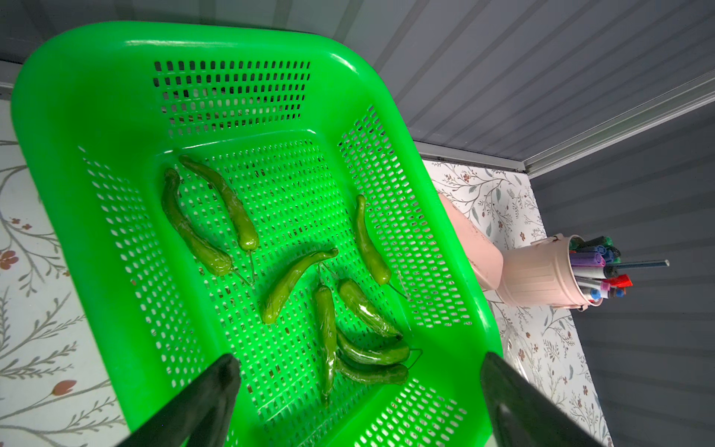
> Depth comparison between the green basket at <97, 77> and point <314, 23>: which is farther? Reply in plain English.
Checking the green basket at <97, 77> against point <314, 23>, the farther from the camera turns out to be point <314, 23>.
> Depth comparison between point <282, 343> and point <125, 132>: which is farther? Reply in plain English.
Checking point <282, 343> against point <125, 132>, the farther from the camera turns out to be point <282, 343>.
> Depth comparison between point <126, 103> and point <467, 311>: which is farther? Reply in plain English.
Checking point <126, 103> against point <467, 311>, the farther from the camera turns out to be point <467, 311>.
